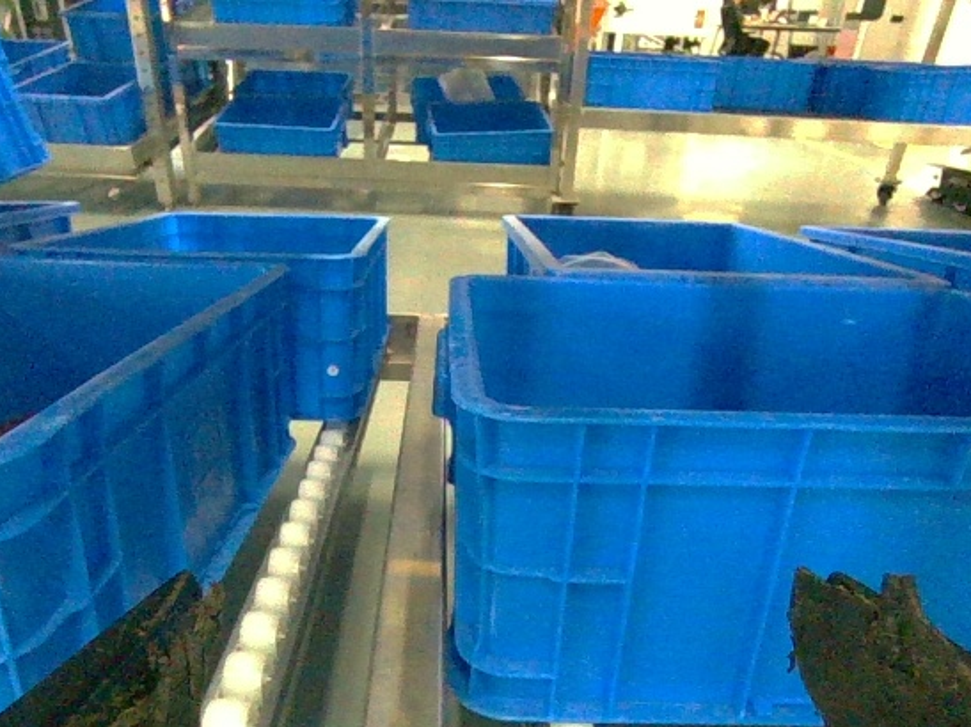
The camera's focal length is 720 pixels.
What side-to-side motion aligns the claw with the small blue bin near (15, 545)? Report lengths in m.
About 0.157 meters left, I think.
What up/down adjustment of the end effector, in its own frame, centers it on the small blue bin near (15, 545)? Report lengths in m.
Move 0.082 meters down.
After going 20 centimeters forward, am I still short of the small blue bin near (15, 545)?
no
